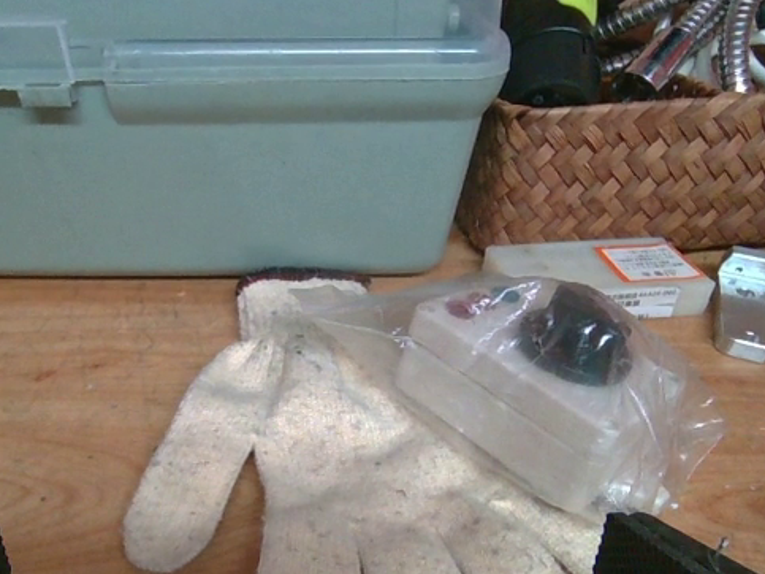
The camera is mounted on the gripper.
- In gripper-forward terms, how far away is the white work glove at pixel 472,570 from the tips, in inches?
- approx. 2.5 inches
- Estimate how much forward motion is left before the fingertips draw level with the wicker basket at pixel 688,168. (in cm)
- approx. 24.0 centimetres
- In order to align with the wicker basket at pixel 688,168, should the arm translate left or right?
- right
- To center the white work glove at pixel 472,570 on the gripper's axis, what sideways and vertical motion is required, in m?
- right 0.052 metres and down 0.074 metres
